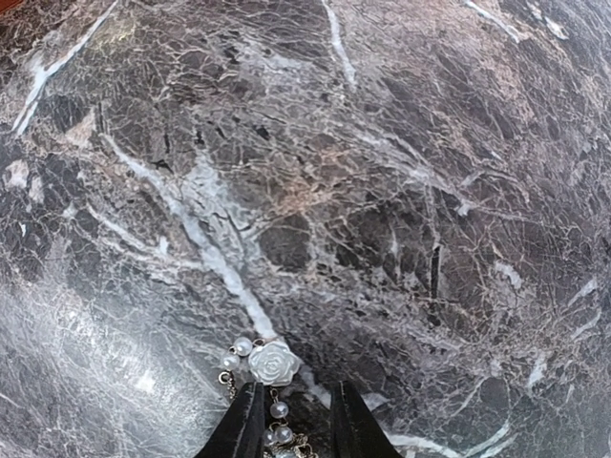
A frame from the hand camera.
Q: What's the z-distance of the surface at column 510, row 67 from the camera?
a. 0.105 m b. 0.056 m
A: a.
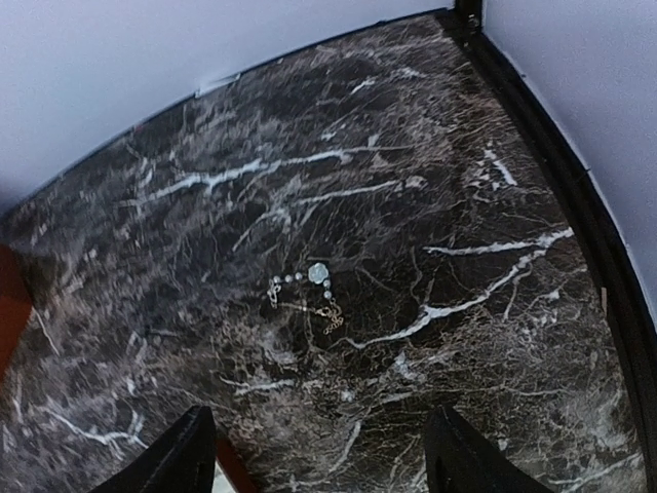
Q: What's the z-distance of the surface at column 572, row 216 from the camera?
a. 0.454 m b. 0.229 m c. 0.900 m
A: b.
